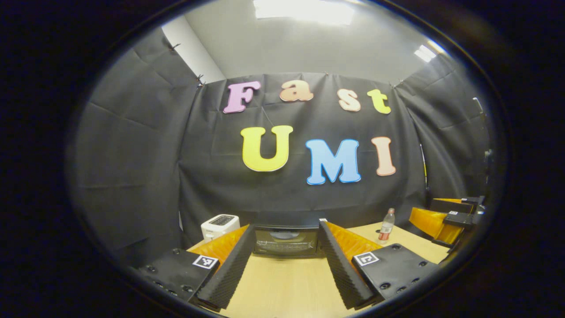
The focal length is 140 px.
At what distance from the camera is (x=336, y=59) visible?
5.629ft

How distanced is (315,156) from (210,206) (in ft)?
2.695

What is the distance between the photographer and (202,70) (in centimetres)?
148.0

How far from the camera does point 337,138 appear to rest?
90.0 centimetres

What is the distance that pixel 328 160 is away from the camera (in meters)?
0.872

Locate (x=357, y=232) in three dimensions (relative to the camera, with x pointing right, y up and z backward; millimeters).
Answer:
(463, -503, -682)

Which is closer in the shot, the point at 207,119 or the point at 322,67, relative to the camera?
the point at 207,119

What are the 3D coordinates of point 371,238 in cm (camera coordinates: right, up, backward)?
(50.7, -49.7, -57.2)

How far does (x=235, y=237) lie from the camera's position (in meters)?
0.112

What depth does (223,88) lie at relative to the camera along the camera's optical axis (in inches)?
40.78

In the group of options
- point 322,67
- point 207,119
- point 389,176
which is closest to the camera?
point 389,176

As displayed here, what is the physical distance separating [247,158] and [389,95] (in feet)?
4.809

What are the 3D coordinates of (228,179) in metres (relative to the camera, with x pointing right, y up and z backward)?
(-0.360, -0.136, -0.870)

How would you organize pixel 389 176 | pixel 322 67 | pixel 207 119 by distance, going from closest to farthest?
pixel 389 176 → pixel 207 119 → pixel 322 67

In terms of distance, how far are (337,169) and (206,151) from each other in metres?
0.912

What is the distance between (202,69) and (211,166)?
76.41 inches

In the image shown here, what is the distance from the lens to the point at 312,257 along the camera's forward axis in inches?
19.57

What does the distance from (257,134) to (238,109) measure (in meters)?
0.329

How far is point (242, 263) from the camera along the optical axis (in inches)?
3.35

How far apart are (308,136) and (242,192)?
60.2 cm

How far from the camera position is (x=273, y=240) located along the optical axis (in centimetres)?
52.1

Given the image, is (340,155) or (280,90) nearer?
(340,155)

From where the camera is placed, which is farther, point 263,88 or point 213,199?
point 263,88
